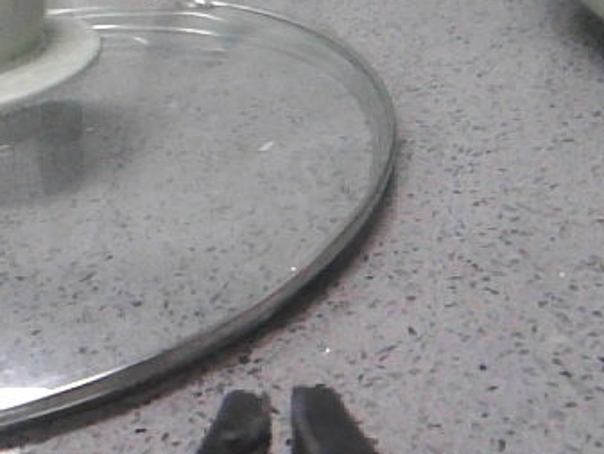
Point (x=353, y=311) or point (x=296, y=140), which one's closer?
Point (x=353, y=311)
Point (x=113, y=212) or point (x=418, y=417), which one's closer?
Point (x=418, y=417)
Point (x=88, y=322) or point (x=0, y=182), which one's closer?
Point (x=88, y=322)
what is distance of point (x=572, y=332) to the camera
7.9 in
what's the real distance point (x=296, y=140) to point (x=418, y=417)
4.9 in
